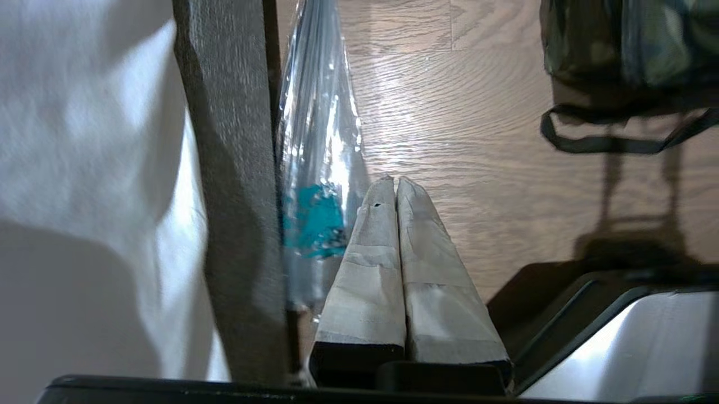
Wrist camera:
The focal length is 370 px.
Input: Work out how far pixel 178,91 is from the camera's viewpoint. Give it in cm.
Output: 23.4 cm, roughly.
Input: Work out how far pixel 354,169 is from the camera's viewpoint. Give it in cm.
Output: 51.5 cm, roughly.
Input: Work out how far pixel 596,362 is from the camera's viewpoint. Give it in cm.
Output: 32.4 cm, roughly.
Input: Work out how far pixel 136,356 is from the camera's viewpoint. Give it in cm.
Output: 17.8 cm, roughly.
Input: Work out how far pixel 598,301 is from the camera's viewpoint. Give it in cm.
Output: 34.0 cm, roughly.
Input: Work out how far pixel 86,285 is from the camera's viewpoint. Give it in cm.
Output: 15.8 cm, roughly.
